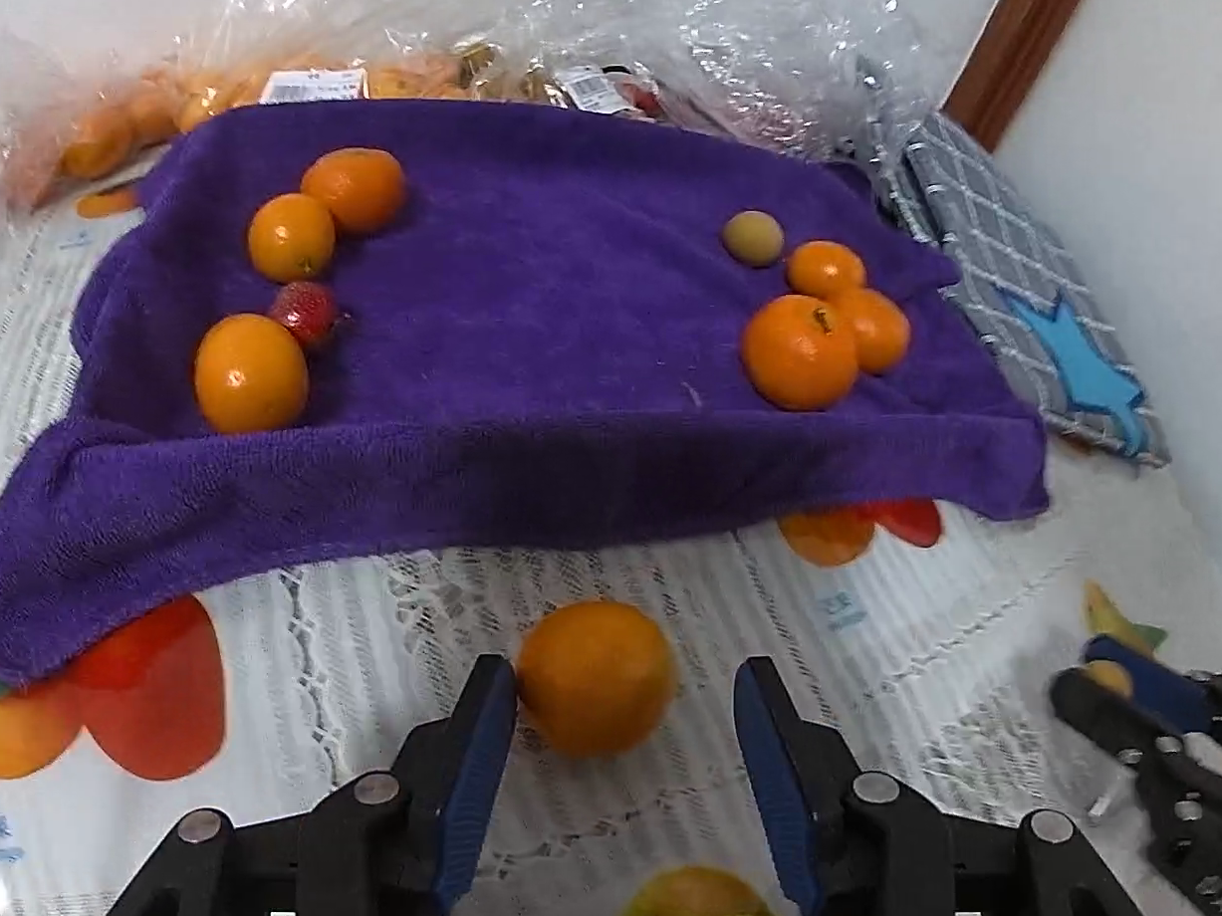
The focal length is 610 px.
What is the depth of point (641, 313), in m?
0.221
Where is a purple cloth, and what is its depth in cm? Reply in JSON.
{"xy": [537, 374], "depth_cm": 18.8}
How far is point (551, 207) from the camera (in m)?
0.249
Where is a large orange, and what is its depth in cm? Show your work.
Position in the image: (598, 676)
Endpoints: (562, 608), (632, 747)
Size in the image = sqrt((632 - 562)**2 + (747 - 608)**2) = 156 px
Physical size ~ 3.2 cm
Depth = focal length * physical size / size in the image = 610 * 3.2 / 156 = 12.5 cm
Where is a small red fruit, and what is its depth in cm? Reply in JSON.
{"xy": [305, 308], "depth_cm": 15.4}
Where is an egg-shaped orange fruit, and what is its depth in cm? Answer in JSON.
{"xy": [249, 374], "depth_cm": 12.8}
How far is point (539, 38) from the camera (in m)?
0.277
